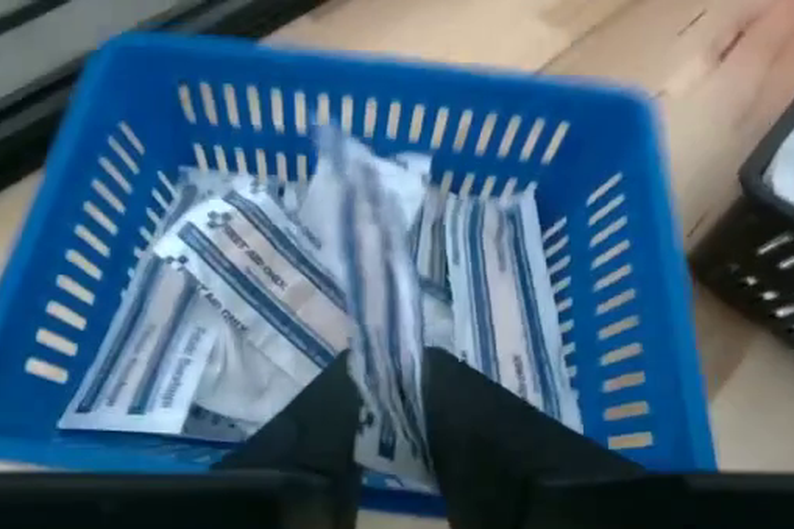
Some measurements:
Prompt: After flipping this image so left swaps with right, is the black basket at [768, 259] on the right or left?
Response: left

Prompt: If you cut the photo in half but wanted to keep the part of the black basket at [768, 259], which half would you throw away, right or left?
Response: left

